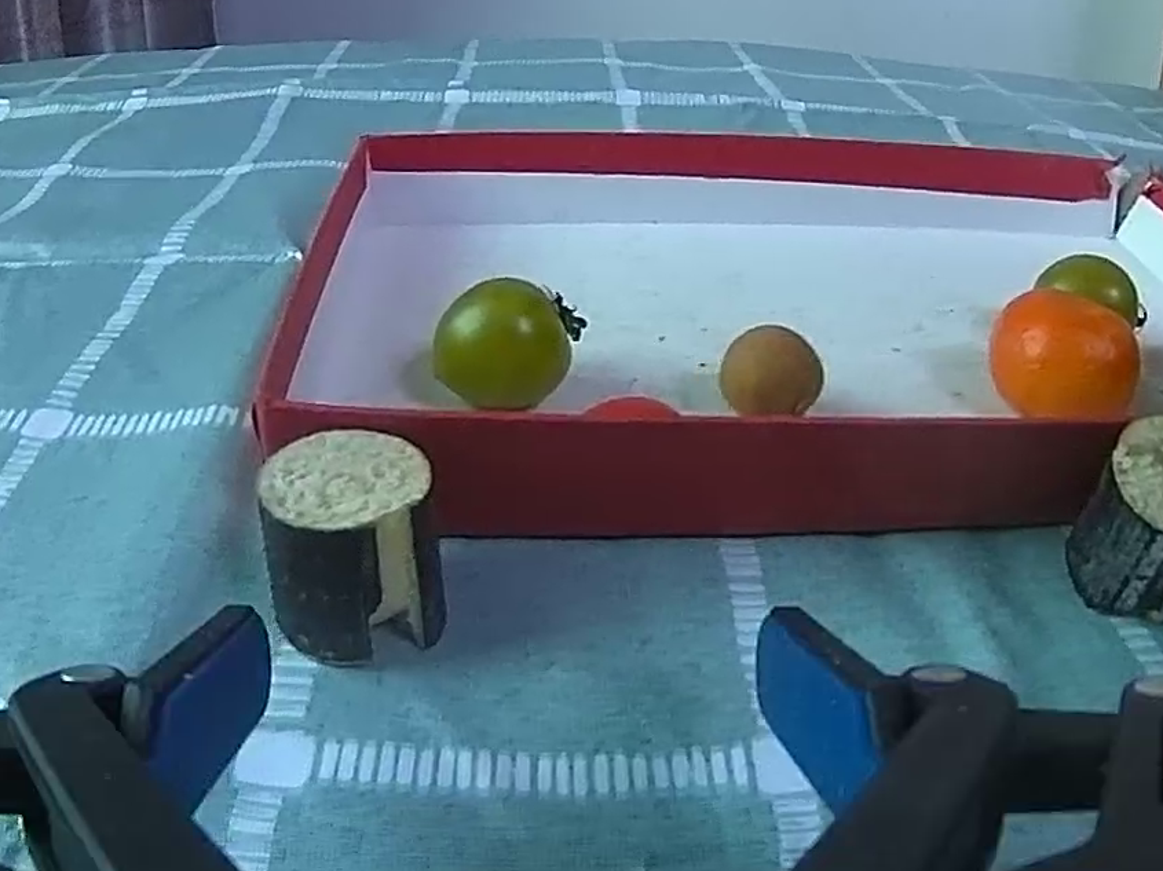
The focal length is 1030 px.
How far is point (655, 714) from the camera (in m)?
0.18
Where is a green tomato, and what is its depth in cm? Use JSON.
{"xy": [503, 339], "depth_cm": 25.2}
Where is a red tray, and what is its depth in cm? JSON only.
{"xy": [679, 238], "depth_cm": 36.2}
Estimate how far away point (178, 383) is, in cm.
27.9
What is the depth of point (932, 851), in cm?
6.7
